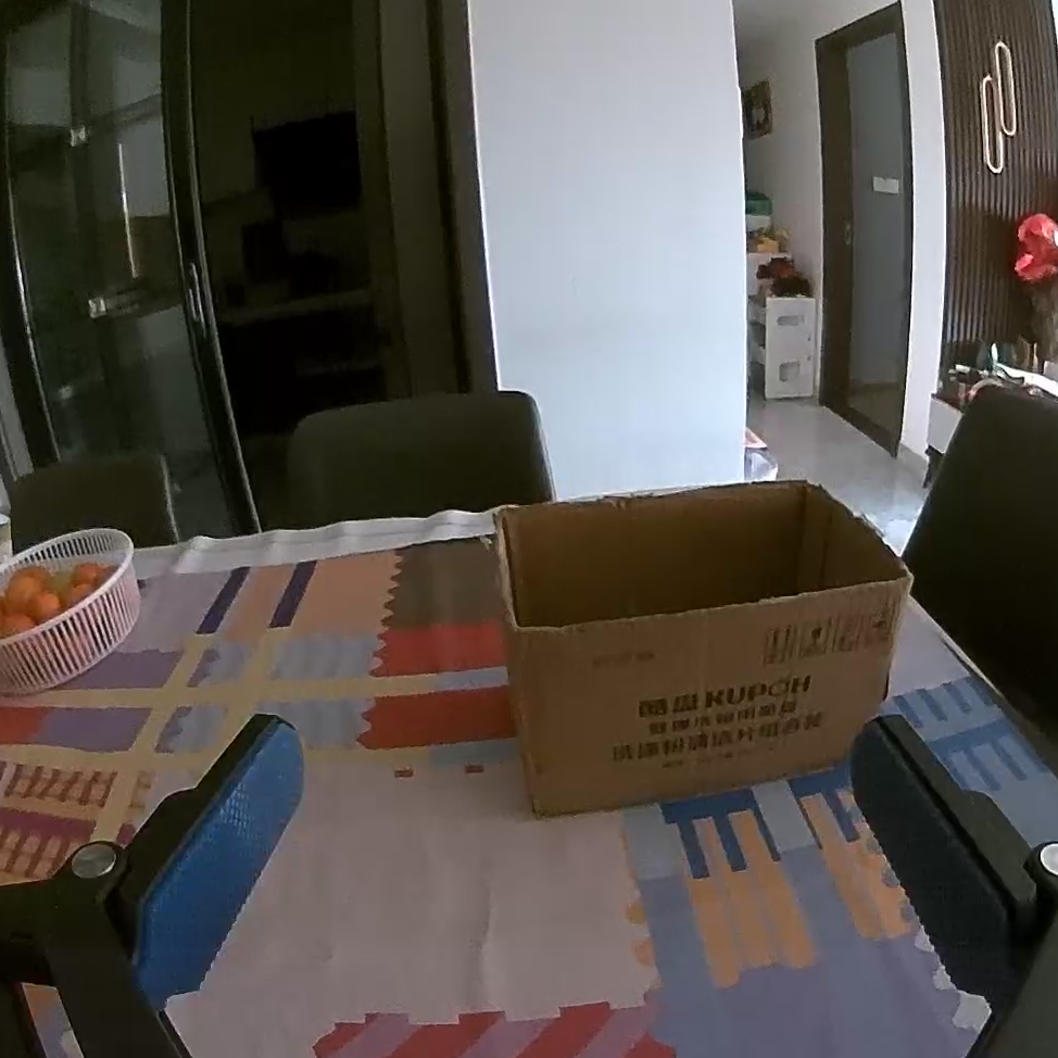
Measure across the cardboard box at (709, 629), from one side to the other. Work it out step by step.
Actual span ≈ 20.4 cm
Opposite edges: (696, 491), (725, 786)
Apparent span = √((725 - 696)² + (786 - 491)²) = 296 px
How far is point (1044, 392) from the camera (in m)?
2.067
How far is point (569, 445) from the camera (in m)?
1.610
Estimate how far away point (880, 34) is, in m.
2.251
